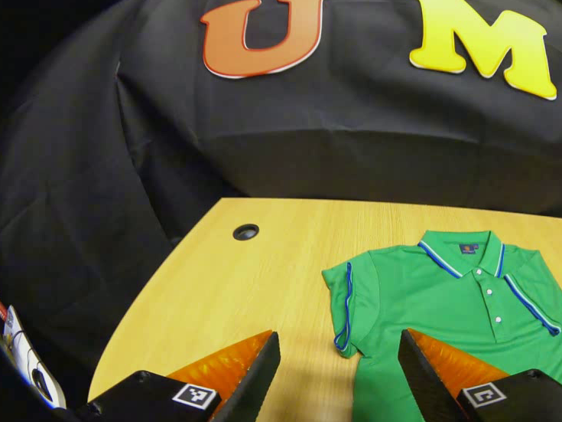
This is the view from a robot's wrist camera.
[request] quick check: the wooden table at 222,288 or the spot at pixel 206,182 closer to cam?
[reply] the wooden table at 222,288
[request] Estimate the depth separation of the spot at pixel 177,144 relative to the spot at pixel 427,305.
[reply] around 31 cm
[request] Of the two, the spot at pixel 293,354 and the spot at pixel 317,97, which is closest to the camera?
[reply] the spot at pixel 293,354
[request] Checking: how far is the green polo shirt at 459,319 from my camera right now?
[reply] around 21 cm
